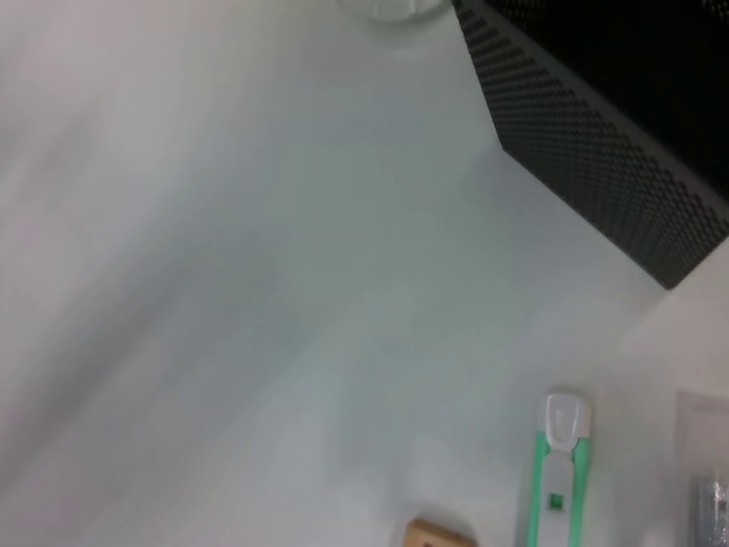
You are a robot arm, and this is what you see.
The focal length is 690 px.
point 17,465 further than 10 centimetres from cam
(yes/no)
yes

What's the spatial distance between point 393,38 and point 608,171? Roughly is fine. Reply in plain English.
The segment joining point 393,38 and point 608,171 has a length of 12 centimetres.

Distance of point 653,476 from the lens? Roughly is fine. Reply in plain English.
Looking through the camera, point 653,476 is about 20 centimetres away.

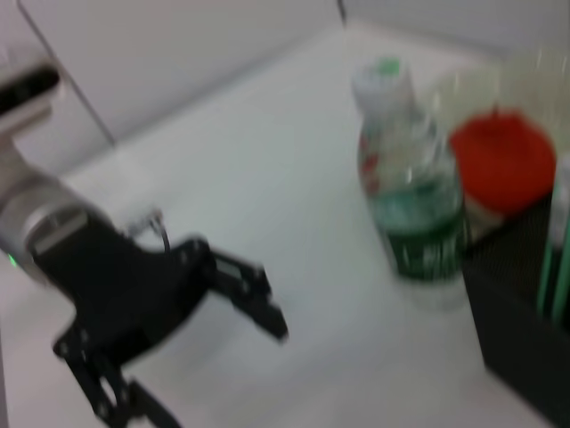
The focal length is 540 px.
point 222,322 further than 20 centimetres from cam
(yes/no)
yes

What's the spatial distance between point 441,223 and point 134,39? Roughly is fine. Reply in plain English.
The segment joining point 441,223 and point 134,39 has a length of 56 centimetres.

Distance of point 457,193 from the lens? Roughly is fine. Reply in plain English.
Looking through the camera, point 457,193 is about 33 centimetres away.

